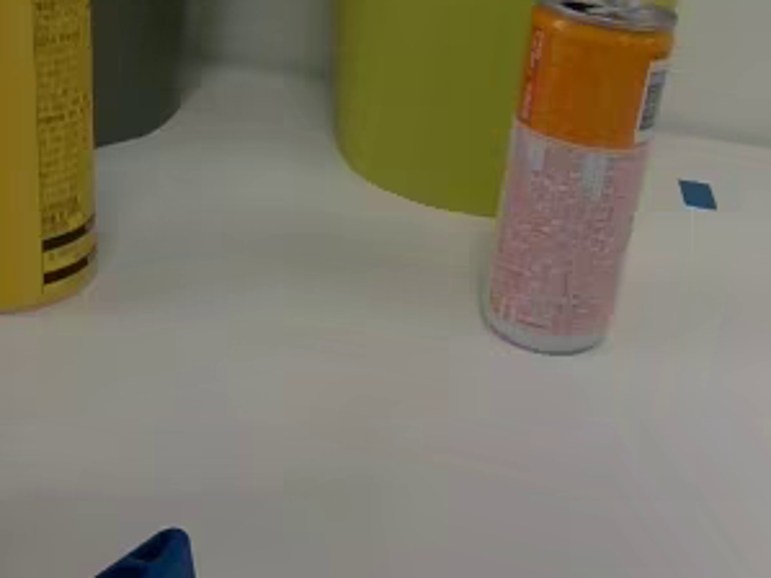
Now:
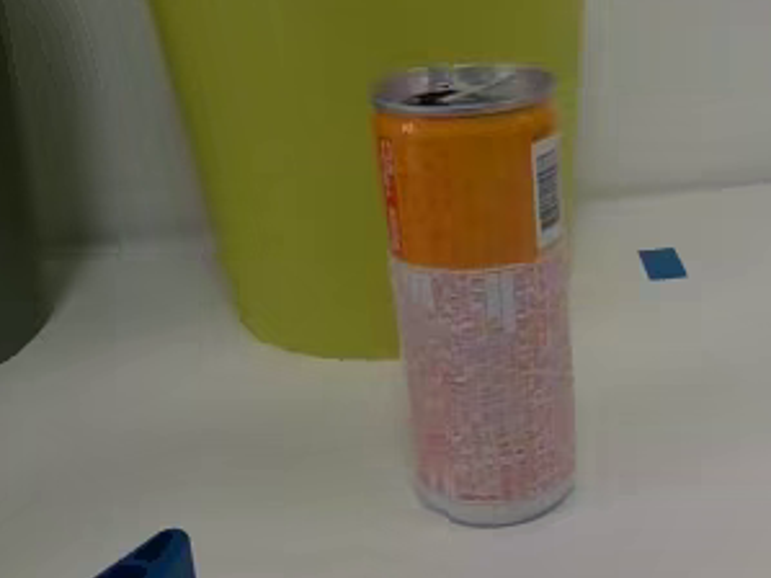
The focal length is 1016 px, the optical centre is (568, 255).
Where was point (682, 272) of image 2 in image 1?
[713, 205]
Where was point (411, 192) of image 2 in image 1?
[549, 75]
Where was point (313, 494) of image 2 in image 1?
[396, 296]
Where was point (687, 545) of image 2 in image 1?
[683, 400]
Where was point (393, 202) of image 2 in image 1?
[531, 80]
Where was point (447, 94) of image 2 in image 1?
[592, 7]
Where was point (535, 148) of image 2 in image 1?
[651, 65]
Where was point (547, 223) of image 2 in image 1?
[644, 125]
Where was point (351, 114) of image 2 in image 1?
[490, 4]
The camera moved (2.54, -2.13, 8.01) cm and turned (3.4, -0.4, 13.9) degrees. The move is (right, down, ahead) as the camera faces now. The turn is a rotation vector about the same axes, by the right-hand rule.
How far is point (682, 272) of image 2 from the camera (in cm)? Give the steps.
Match in image 1: (713, 205)
Lens distortion: small
With the camera's turn undone = (713, 205) rotated by (-3.4, 0.4, -13.9) degrees = (711, 231)
Parallax in y = 231 - 272 = -41 px
Pixels from centre = 231 - 255 = -24 px
Depth = (focal length * move down - pixels from centre * move ahead) / parallax = (1016 * (-2.13) - (-24) * 8.01) / (-41) = (-2164.08 - (-192.24)) / (-41) = -1971.84 / (-41) = 48.1 cm
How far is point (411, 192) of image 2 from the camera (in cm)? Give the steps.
Match in image 1: (549, 75)
Lens distortion: small
With the camera's turn undone = (549, 75) rotated by (-3.4, 0.4, -13.9) degrees = (521, 145)
Parallax in x = 521 - 411 = 110 px
Pixels from centre = 521 - 568 = -47 px
Depth = (focal length * move right - pixels from centre * move ahead) / parallax = (1016 * 2.54 - (-47) * 8.01) / 110 = (2580.64 - (-376.47)) / 110 = 2957.11 / 110 = 26.9 cm
